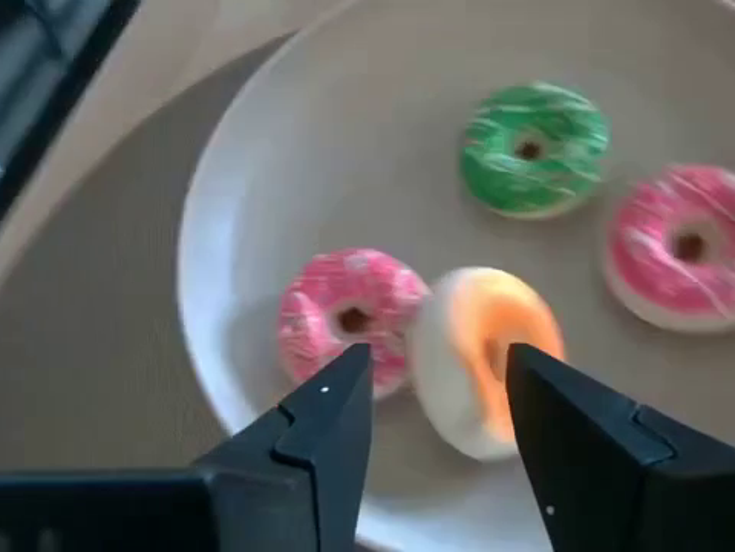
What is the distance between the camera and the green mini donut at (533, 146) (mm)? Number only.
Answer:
170
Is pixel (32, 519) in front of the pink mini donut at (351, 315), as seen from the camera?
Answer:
Yes.
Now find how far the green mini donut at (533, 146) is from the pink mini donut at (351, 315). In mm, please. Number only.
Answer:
86
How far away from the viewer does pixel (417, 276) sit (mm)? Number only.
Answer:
156
